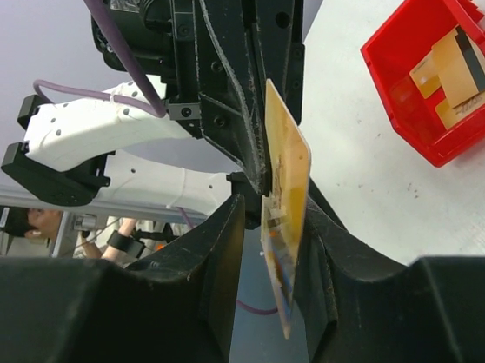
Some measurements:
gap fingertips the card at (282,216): 3.5 centimetres
